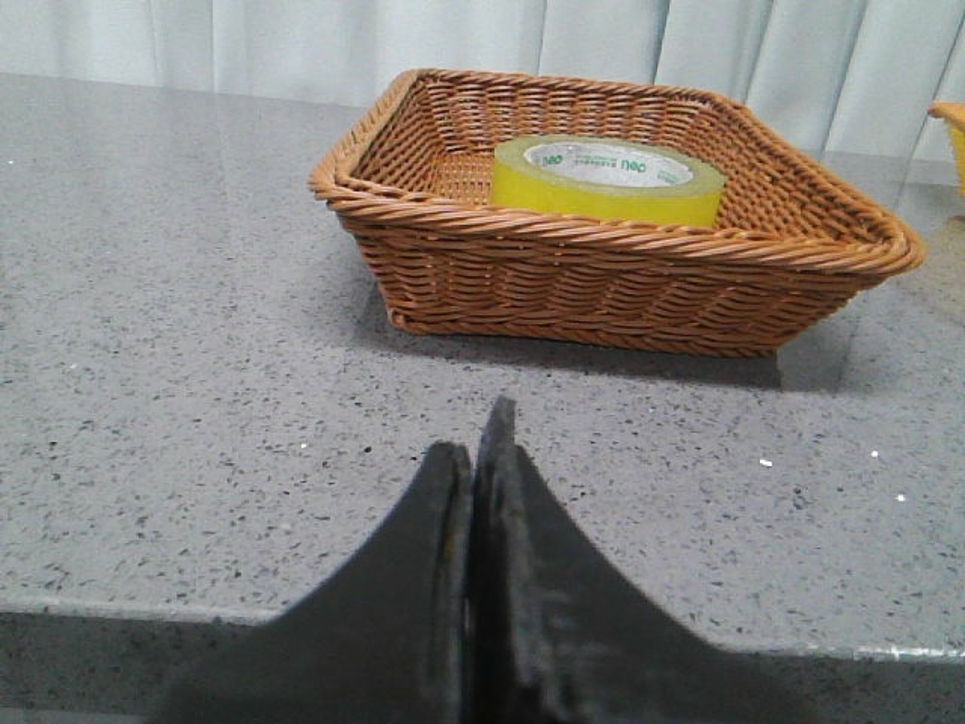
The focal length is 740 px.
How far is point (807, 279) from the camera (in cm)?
27.7
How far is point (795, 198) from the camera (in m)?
0.384
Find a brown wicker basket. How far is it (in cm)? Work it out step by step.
Location: (605, 281)
Opposite edges: (314, 192), (918, 236)
Span in pixels = √((918 − 314)² + (236 − 192)²) = 606 px
Actual span ≈ 23.2 cm
Depth = focal length × actual span / span in pixels = 740 × 23.2 / 606 = 28.3 cm
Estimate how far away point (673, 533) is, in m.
0.223
